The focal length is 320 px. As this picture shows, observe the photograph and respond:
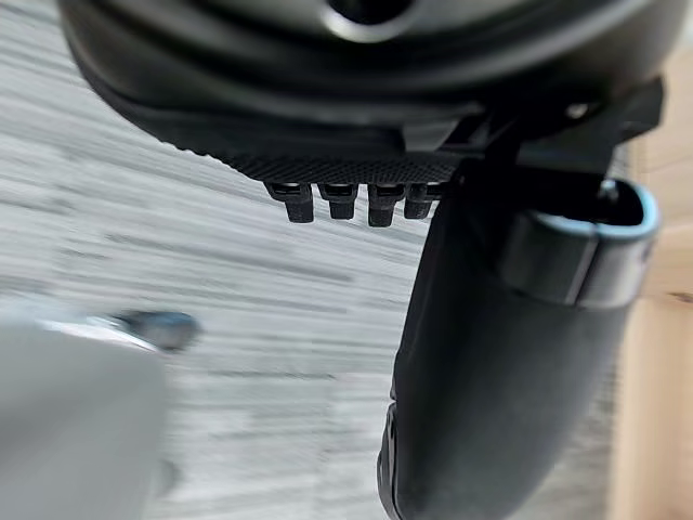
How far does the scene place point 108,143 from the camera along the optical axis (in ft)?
1.71

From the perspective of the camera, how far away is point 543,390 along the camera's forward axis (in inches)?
2.19

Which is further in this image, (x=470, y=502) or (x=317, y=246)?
(x=317, y=246)

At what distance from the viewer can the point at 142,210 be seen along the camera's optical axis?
0.54m

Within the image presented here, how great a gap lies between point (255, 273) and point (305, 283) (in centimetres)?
10.0

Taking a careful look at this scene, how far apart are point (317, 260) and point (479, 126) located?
0.62 metres

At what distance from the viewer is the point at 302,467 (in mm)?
630

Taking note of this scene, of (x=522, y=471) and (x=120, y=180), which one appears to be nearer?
(x=522, y=471)

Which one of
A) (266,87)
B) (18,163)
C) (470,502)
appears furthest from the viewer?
(18,163)

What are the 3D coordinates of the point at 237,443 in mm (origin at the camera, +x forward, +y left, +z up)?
(581, 220, -299)

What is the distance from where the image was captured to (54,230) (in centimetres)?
48.6

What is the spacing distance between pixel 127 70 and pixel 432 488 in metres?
0.09

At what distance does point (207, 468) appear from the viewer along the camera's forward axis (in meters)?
0.56

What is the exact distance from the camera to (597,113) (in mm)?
46

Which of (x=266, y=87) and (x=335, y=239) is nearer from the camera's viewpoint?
(x=266, y=87)

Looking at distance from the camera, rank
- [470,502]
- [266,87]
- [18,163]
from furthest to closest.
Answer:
[18,163], [470,502], [266,87]

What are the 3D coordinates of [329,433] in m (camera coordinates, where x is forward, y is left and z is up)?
(0.659, 0.064, -0.319)

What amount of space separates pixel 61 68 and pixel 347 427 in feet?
2.62

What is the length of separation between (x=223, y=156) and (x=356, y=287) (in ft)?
2.10

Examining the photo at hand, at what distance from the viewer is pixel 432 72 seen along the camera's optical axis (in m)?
0.04

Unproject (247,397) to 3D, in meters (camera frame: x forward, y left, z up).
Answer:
(0.592, 0.207, -0.220)

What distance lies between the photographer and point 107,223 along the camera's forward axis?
0.51 meters

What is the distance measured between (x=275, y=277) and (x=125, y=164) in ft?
0.99
